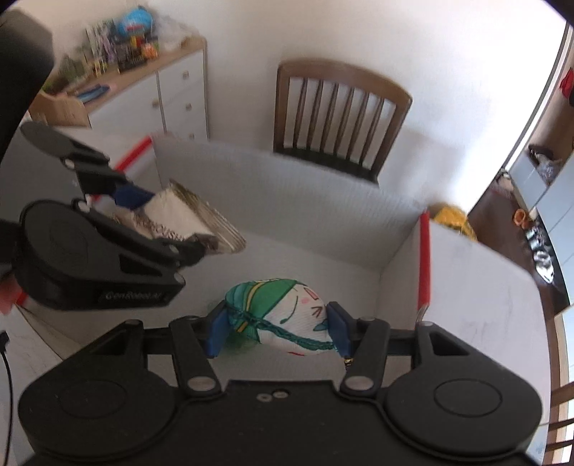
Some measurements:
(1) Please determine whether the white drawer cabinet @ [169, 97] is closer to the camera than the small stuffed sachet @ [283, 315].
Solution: no
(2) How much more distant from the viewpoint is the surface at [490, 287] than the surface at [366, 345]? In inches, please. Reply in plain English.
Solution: Approximately 8.7 inches.
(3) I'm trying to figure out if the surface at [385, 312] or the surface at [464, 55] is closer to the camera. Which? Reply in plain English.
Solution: The surface at [385, 312] is in front.
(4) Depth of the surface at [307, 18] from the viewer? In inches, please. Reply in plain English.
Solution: The surface at [307, 18] sits about 25.7 inches away.
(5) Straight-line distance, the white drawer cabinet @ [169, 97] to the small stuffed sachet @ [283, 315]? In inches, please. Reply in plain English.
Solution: Looks like 35.1 inches.
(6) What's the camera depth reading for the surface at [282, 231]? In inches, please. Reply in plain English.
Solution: I'd estimate 11.3 inches.
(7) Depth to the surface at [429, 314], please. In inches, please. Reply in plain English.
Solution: Around 10.5 inches.
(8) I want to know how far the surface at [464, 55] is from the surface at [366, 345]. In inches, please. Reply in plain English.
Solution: Estimated: 40.4 inches.
